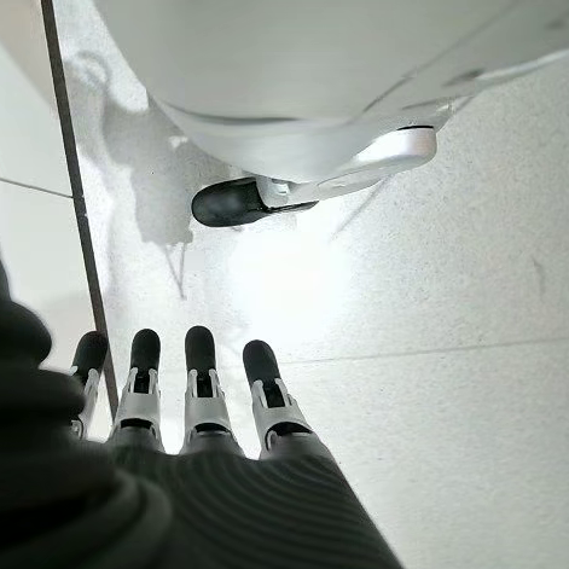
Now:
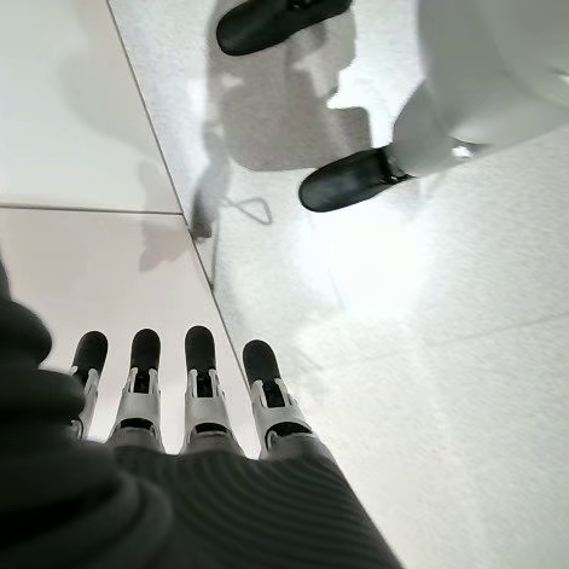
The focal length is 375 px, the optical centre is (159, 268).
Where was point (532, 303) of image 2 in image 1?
[363, 340]
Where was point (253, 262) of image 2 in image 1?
[141, 263]
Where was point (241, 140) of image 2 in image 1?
[149, 143]
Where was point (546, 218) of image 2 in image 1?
[387, 268]
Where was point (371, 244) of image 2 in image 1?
[245, 265]
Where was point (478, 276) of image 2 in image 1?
[326, 309]
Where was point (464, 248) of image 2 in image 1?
[318, 282]
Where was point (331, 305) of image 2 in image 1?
[203, 314]
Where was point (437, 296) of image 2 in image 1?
[290, 321]
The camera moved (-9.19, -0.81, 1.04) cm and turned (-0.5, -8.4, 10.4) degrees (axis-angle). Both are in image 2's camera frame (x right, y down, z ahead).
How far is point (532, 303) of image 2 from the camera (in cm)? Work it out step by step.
Same point in image 1: (363, 340)
Lens distortion: too large to triangulate
Depth: about 51.4 cm
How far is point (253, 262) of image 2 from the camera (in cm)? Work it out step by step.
Same point in image 1: (141, 263)
Lens distortion: small
With the camera's turn undone = (141, 263) rotated by (0.5, 8.4, -10.4) degrees = (195, 258)
Shift in x = 195 - 253 = -58 px
Pixels from centre = 195 - 159 = 36 px
Depth = (focal length * move right - pixels from centre * move ahead) / shift = (375 * (-9.19) - 36 * 1.04) / (-58) = (-3446.25 - 37.44) / (-58) = -3483.69 / (-58) = 60.1 cm
